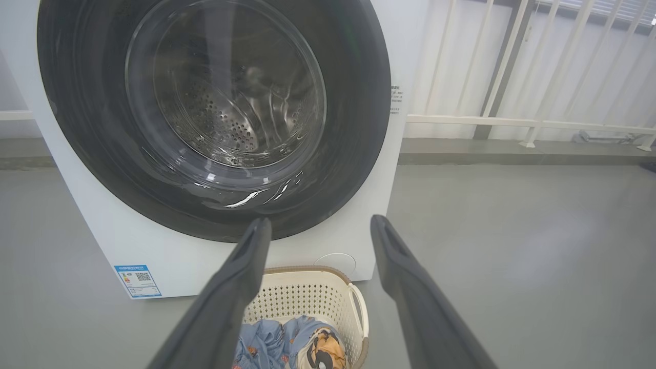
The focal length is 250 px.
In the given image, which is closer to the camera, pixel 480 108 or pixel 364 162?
pixel 364 162

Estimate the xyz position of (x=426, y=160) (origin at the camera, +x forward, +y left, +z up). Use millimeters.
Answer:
(1338, -516, 95)

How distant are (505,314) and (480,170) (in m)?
0.863

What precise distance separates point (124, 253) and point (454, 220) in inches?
37.56

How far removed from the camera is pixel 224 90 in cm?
42.0

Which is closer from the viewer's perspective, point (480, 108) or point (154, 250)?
point (154, 250)

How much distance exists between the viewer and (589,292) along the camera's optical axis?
2.128ft

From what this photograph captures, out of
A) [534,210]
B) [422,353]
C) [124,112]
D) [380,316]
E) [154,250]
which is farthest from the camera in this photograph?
[534,210]

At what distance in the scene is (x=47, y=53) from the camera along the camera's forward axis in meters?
0.293

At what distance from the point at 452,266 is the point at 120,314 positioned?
32.64 inches

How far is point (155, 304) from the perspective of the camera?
0.568 m

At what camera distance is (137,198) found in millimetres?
403

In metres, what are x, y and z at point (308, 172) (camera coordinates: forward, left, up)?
(0.441, 0.033, 0.011)

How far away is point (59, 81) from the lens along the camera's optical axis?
31.2 cm

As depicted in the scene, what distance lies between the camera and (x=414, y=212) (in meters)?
0.946

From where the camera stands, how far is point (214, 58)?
38.9 cm

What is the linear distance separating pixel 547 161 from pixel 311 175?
1.527 m

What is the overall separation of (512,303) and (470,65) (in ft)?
3.591

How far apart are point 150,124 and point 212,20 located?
0.185 metres

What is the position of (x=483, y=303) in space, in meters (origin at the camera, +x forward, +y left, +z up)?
(0.617, -0.381, -0.307)

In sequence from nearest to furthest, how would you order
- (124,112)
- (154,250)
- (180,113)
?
(124,112)
(180,113)
(154,250)

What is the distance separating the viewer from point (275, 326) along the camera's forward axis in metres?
0.498

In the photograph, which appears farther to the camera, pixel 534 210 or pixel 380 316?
pixel 534 210
